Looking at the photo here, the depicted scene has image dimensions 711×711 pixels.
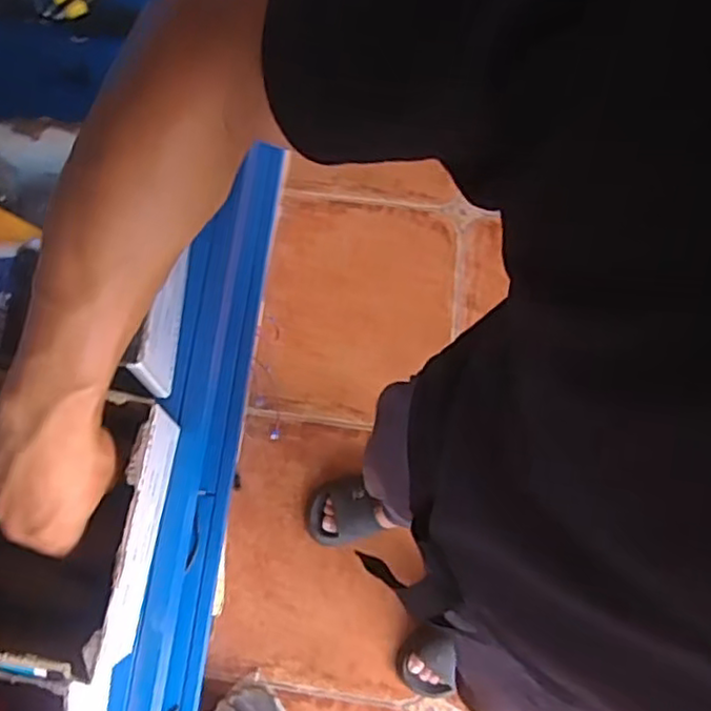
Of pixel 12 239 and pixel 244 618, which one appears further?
pixel 244 618

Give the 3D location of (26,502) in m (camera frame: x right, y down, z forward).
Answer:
(-0.186, 0.083, 0.366)

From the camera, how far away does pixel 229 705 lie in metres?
1.17

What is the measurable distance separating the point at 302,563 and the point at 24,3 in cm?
103.8

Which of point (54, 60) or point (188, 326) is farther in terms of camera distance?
point (54, 60)

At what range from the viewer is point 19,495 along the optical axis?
1.189ft

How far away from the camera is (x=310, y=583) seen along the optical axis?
1.30 meters

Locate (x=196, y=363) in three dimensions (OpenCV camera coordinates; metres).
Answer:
(-0.126, 0.006, 0.526)

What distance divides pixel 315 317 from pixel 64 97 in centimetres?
85.4

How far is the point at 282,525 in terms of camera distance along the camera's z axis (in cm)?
131.4

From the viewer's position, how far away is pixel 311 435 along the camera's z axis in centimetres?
135.2

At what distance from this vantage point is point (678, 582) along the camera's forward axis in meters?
0.24

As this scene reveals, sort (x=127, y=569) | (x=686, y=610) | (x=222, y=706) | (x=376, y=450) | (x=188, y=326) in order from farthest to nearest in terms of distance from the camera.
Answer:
(x=222, y=706), (x=376, y=450), (x=188, y=326), (x=127, y=569), (x=686, y=610)

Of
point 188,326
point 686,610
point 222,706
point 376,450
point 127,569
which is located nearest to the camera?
point 686,610

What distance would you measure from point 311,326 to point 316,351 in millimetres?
52

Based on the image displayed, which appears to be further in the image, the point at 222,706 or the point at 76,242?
the point at 222,706

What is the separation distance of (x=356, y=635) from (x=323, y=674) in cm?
9.0

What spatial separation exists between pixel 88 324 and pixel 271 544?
1.04 meters

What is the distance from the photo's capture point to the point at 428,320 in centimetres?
143.8

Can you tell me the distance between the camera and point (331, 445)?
4.448 feet

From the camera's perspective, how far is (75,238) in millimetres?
311

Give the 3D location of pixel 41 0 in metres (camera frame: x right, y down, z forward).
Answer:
(-0.283, -0.320, 0.577)

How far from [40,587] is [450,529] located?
0.29m
